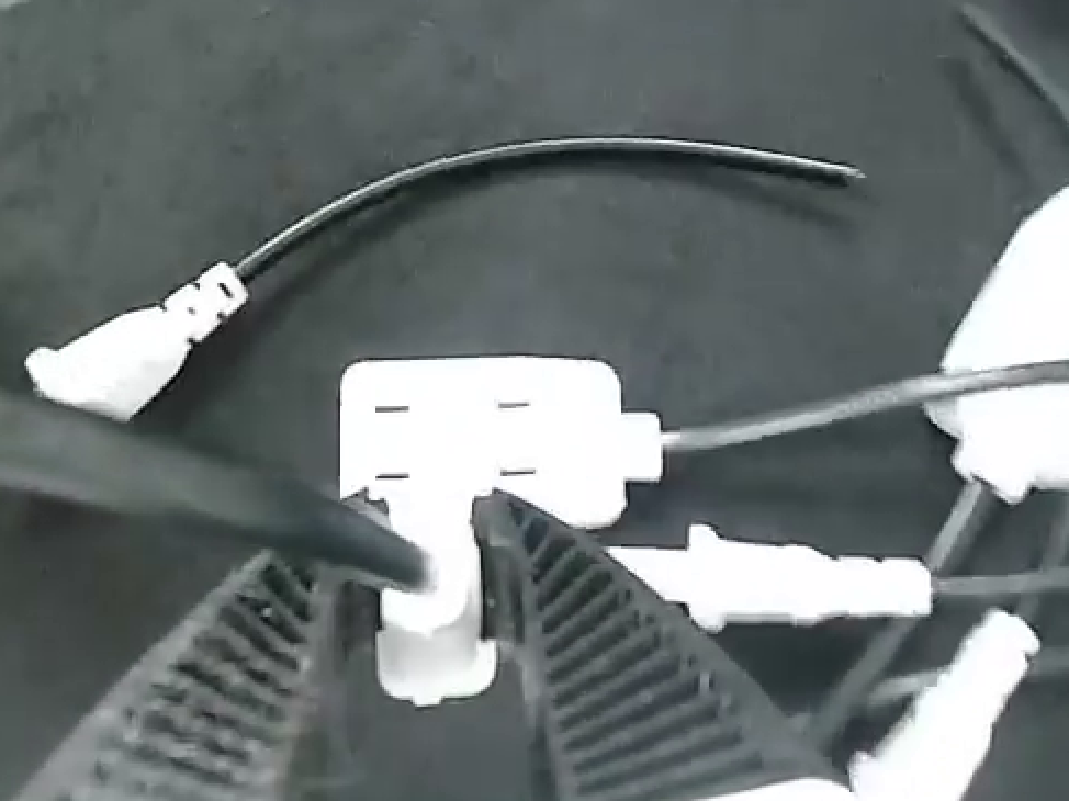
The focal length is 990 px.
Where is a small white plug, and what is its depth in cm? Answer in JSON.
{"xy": [918, 777], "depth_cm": 16.4}
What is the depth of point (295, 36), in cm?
21.5
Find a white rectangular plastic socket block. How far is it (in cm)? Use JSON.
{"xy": [1030, 317], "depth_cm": 18.0}
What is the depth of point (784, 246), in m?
0.20
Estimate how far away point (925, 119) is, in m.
0.21
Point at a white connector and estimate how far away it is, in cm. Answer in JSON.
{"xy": [108, 371], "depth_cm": 17.9}
